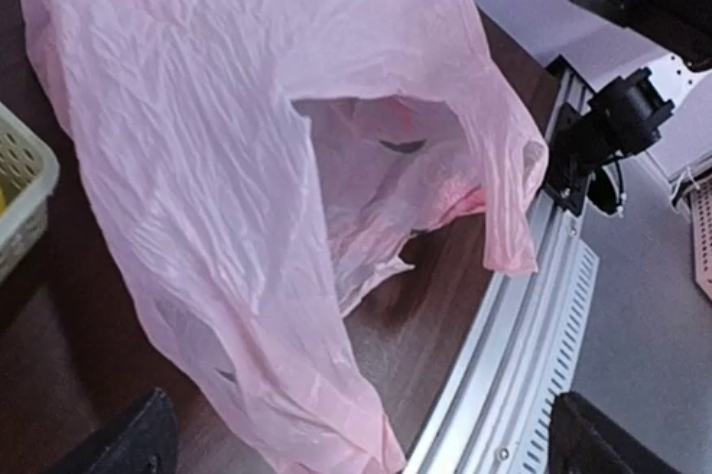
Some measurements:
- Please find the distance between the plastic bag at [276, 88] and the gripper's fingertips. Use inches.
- Around 3.4 in to the plastic bag at [276, 88].
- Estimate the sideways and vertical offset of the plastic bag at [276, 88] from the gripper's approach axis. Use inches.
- The gripper should go 0.9 in left and 2.1 in up.
